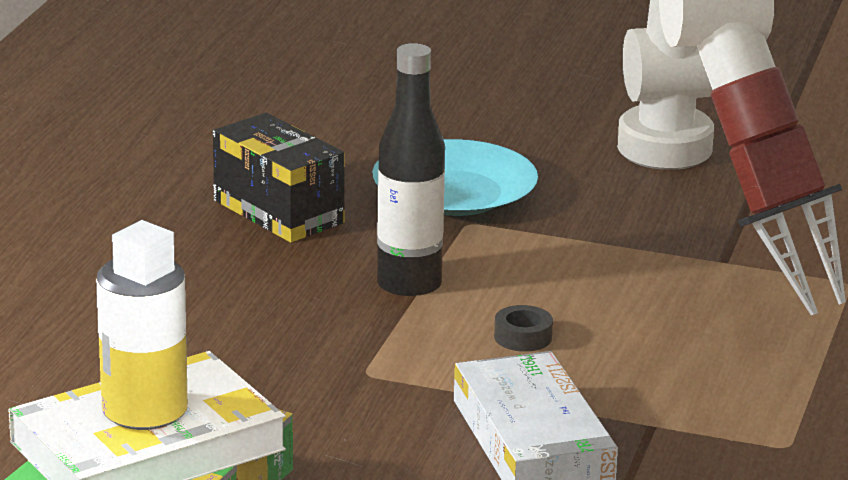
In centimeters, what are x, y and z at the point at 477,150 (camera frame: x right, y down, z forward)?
(5.4, -9.0, 271.0)

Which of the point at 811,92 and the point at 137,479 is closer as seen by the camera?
the point at 137,479

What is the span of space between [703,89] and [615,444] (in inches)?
24.89

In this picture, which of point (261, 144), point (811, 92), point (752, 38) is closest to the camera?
point (752, 38)

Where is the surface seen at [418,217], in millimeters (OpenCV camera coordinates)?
(-5, -20, 2429)

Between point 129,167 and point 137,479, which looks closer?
point 137,479

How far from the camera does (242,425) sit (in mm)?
2063

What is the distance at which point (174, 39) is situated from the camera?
2999 millimetres

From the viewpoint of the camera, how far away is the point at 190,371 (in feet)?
7.008

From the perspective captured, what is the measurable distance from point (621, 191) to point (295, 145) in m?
0.337

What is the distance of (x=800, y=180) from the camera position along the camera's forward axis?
89.89 inches

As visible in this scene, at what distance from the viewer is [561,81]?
2.915m

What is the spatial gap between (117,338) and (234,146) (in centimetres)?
58.8

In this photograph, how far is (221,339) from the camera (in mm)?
2385

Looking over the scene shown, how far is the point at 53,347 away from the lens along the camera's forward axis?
2366 mm

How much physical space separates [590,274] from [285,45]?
2.041 feet

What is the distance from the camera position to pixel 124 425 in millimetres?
2050

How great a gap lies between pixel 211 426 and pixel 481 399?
0.874ft

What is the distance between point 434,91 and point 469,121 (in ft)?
0.278

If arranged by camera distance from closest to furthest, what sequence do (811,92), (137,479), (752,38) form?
(137,479)
(752,38)
(811,92)

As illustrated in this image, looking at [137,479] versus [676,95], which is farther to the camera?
[676,95]

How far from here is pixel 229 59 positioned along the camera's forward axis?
2951 millimetres

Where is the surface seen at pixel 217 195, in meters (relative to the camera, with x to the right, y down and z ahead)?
(-0.201, -0.043, 2.627)
